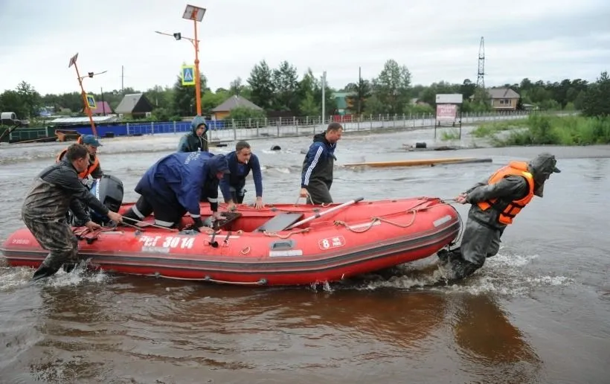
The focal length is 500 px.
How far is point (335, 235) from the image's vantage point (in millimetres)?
5137

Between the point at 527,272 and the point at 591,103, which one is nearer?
the point at 527,272

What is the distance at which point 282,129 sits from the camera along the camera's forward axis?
34.6 meters

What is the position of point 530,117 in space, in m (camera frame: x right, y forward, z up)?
(10.11, 22.23, 3.35)

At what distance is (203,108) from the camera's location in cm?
6175

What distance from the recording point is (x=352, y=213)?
5.86 m

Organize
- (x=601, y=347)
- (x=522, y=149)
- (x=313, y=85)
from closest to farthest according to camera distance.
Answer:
1. (x=601, y=347)
2. (x=522, y=149)
3. (x=313, y=85)

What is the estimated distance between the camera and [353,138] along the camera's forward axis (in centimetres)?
3097

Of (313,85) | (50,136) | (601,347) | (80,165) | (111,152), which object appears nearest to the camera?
(601,347)

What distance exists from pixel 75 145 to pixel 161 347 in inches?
89.4

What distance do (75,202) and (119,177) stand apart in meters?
9.21

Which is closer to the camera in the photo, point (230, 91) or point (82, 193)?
point (82, 193)

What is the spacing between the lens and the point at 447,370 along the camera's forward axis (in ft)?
12.2

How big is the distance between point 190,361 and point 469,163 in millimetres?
12795

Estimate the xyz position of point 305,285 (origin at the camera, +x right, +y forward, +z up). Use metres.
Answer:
(0.00, 5.31, -1.00)

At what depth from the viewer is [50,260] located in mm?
5438

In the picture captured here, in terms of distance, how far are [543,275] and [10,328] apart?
216 inches

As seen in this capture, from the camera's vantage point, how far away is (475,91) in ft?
233

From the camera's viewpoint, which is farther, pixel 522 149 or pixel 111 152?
pixel 111 152

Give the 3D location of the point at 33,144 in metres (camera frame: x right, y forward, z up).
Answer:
(-15.09, 27.62, 2.63)

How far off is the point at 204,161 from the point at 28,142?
28008 millimetres

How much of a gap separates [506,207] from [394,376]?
6.81 ft

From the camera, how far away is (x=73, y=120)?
1681 inches
